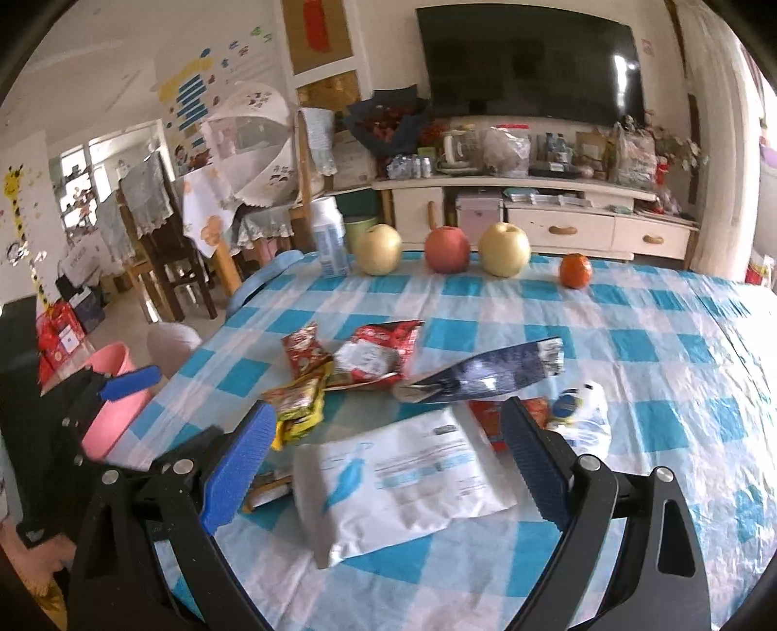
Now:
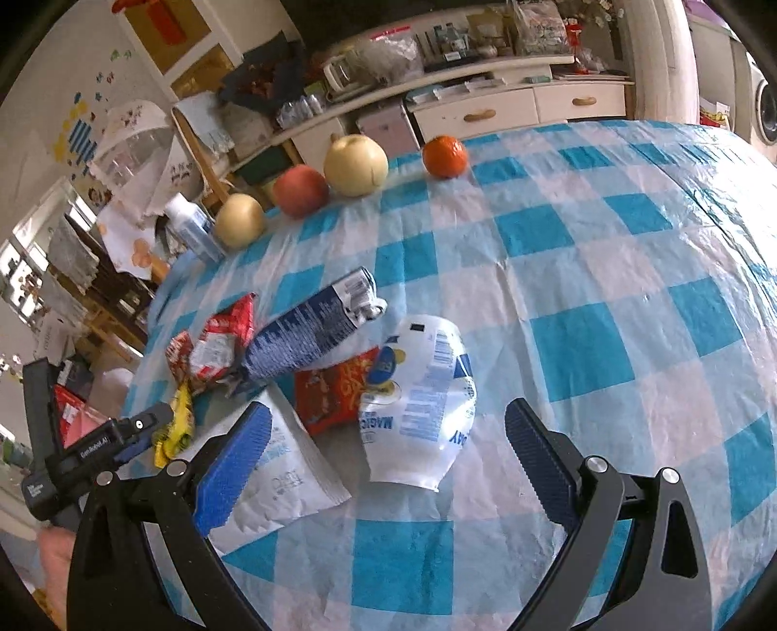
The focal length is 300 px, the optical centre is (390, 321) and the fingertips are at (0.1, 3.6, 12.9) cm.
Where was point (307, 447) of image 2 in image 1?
[487, 459]
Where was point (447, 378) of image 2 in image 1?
[600, 423]
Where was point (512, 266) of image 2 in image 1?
[623, 366]
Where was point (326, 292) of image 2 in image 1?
[532, 345]
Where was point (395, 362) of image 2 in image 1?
[576, 405]
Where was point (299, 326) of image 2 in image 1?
[506, 363]
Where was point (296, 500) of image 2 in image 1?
[478, 501]
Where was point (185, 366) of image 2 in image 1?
[318, 359]
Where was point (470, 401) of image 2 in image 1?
[608, 442]
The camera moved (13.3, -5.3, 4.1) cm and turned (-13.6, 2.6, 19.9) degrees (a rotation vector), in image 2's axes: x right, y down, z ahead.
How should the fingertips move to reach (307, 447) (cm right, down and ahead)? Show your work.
Match in image 1: (487, 459)
Lens distortion: too large to triangulate
Depth by eye ≈ 16.7 cm
Right of the camera ≈ -5.1 cm
Down from the camera ≈ 7.7 cm
Offset = (right, down, depth) − fingertips = (-5.1, 7.7, 16.7) − (0.1, 3.6, 12.9) = (-5.2, 4.1, 3.8) cm
Between the fingers? no
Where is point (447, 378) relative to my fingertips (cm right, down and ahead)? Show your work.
Match in image 1: (600, 423)
Lens distortion: too large to triangulate
Depth by eye ≈ 15.1 cm
Right of the camera = (x − centre x) × depth ÷ focal length = (447 − 390) × 15.1 ÷ 300 = 2.9 cm
Down from the camera = (y − centre y) × depth ÷ focal length = (378 − 321) × 15.1 ÷ 300 = 2.9 cm
Offset = (right, down, depth) − fingertips = (2.9, 2.9, 15.1) − (0.1, 3.6, 12.9) = (2.8, -0.7, 2.2) cm
Between the fingers? no
